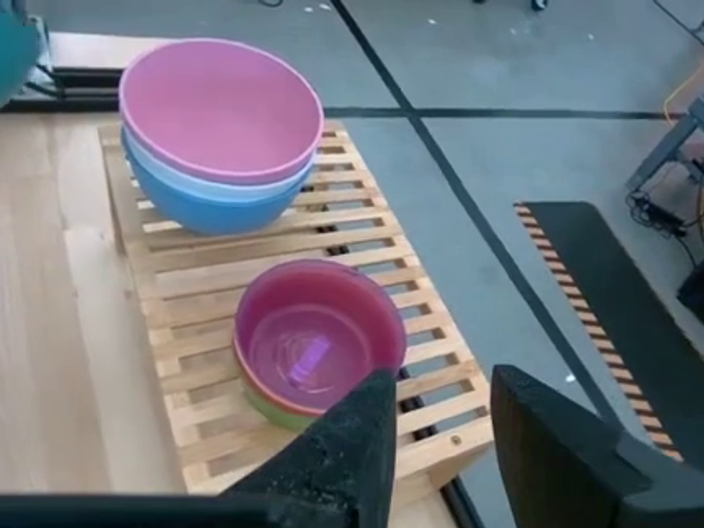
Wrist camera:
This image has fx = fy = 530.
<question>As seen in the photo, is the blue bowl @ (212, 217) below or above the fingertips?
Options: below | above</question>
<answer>above</answer>
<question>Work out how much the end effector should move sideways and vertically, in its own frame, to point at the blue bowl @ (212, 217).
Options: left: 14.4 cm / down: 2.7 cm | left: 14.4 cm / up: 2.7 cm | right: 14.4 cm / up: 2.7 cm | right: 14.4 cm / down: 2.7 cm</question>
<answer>left: 14.4 cm / down: 2.7 cm</answer>
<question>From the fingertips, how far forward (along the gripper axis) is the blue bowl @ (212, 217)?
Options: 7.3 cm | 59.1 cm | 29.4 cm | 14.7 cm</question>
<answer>29.4 cm</answer>
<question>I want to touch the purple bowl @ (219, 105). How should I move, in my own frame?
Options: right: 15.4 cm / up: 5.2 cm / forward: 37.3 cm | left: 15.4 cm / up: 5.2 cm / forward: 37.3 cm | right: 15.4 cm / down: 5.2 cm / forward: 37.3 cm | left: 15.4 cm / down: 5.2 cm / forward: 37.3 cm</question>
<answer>left: 15.4 cm / up: 5.2 cm / forward: 37.3 cm</answer>
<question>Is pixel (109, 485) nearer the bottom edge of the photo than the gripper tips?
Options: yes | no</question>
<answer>yes</answer>
